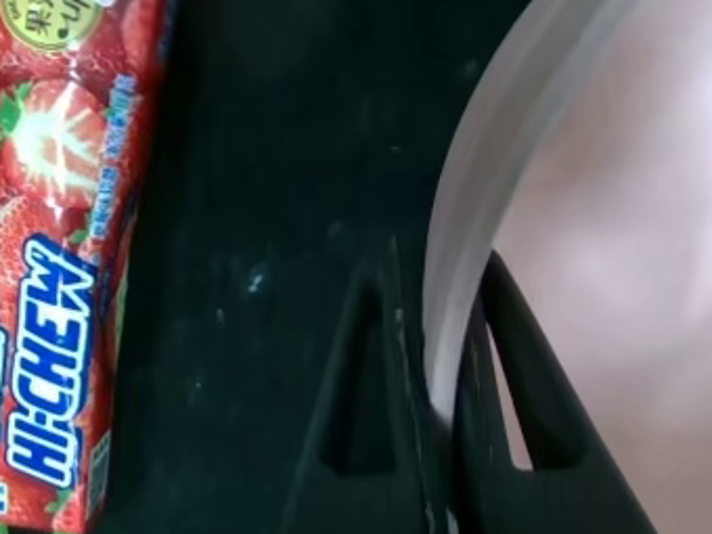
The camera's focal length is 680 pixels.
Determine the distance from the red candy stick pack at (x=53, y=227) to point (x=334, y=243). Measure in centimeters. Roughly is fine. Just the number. 6
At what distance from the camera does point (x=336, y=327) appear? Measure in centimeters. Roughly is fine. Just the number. 15
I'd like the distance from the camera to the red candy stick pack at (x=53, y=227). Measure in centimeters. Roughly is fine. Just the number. 12
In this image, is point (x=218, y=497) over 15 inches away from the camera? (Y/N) N
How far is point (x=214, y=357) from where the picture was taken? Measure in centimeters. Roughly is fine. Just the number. 15
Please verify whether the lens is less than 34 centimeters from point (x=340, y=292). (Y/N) Y
